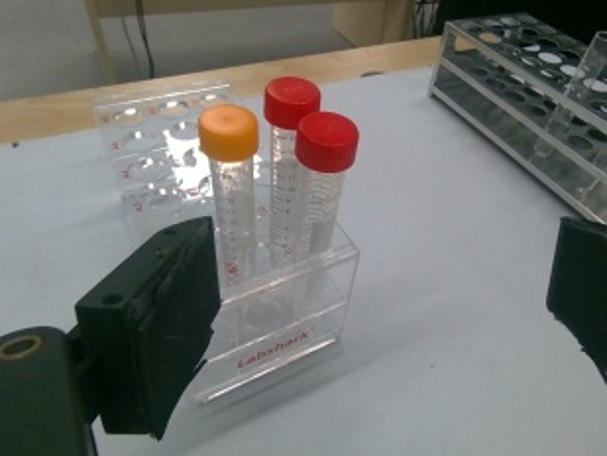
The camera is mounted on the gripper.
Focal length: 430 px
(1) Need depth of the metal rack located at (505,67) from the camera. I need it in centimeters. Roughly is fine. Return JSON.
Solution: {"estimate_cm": 34}
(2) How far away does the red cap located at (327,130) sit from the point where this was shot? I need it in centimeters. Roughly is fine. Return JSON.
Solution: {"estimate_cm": 14}
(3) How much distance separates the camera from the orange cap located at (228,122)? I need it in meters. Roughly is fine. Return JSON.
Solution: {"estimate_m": 0.15}
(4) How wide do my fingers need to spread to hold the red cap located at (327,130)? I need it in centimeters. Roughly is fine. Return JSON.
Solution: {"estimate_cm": 2}
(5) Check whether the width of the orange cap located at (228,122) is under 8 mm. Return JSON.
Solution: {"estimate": false}
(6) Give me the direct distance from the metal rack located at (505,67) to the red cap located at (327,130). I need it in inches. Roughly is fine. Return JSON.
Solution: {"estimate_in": 10}
